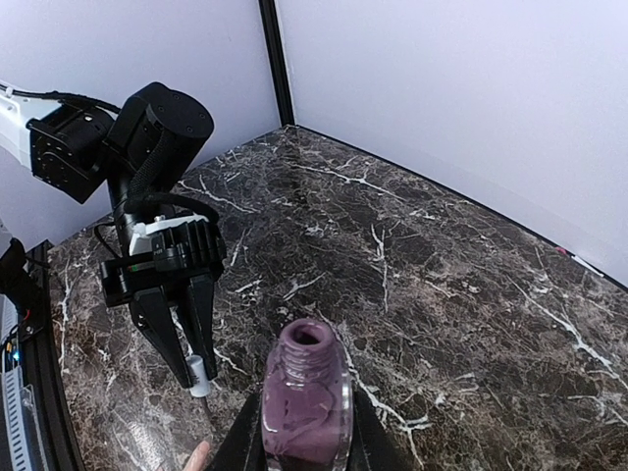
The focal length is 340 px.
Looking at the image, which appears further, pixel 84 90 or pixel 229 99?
pixel 229 99

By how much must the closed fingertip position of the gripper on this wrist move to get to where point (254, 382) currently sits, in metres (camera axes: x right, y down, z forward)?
(-0.058, 0.115, 0.264)

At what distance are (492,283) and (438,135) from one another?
0.983ft

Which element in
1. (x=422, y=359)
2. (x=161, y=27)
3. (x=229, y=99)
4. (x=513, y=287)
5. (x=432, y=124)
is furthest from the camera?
(x=229, y=99)

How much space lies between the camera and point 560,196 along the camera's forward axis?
0.424 metres

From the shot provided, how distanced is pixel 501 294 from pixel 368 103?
47.7 cm

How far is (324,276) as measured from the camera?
46.8 centimetres

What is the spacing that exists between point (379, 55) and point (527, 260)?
0.460 meters

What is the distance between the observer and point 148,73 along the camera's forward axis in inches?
25.66

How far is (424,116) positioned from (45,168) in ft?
1.945

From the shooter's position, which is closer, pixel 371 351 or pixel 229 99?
pixel 371 351

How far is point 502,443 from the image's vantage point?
0.844ft

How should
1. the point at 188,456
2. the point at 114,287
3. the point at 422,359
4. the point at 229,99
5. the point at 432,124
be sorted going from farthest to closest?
the point at 229,99 → the point at 432,124 → the point at 422,359 → the point at 188,456 → the point at 114,287

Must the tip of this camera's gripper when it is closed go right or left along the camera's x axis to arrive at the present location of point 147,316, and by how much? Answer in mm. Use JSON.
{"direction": "left", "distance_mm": 109}

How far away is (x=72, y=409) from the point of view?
332mm

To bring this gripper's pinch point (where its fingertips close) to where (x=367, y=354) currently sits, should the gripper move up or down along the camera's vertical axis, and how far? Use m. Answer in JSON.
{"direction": "down", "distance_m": 0.084}

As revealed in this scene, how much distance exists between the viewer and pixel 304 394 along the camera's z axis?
0.072m

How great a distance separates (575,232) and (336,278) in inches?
15.87

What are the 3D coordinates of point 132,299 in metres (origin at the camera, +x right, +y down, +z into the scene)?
(-0.122, 0.045, 0.215)

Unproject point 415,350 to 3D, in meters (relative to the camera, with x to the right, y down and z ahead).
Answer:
(0.128, 0.132, 0.360)

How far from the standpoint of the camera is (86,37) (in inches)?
20.56

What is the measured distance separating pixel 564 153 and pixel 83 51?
910 mm

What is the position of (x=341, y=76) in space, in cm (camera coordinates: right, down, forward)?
(8.3, -35.8, 69.2)

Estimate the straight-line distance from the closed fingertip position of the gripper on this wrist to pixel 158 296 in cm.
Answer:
16.1

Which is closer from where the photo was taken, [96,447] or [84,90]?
[96,447]

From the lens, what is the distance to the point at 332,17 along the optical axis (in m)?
0.614

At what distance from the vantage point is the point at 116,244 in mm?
591
